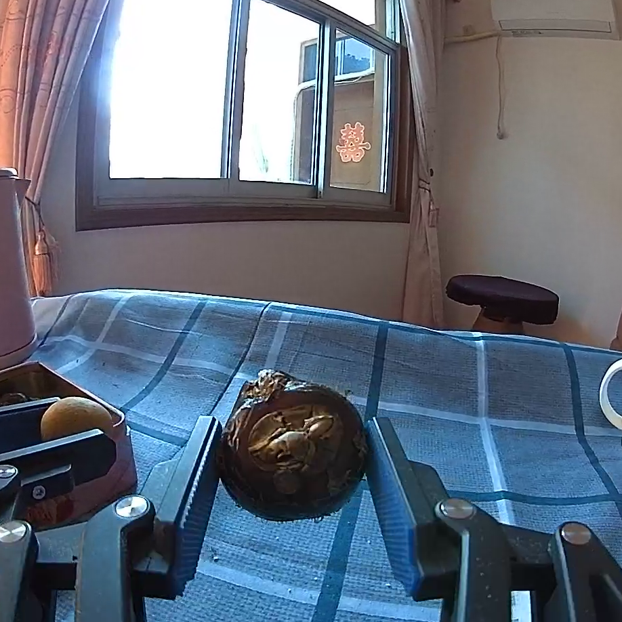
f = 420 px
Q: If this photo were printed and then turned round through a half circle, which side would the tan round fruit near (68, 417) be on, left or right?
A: Right
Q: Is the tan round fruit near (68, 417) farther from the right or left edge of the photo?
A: Right
